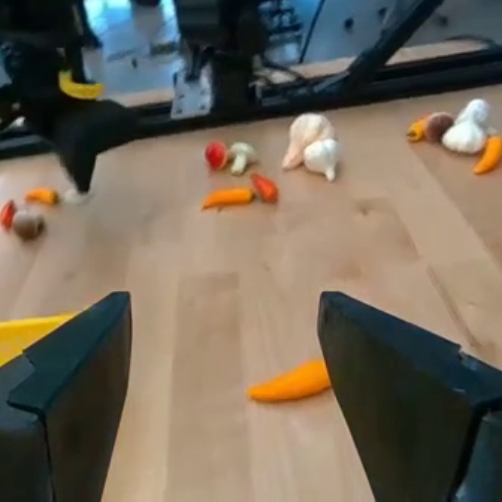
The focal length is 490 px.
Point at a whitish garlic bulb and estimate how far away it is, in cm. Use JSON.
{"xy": [323, 153], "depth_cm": 46.8}
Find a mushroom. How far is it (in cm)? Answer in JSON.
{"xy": [241, 150], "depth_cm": 51.6}
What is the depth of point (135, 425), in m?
0.296
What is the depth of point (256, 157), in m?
0.521
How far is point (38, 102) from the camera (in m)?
0.394
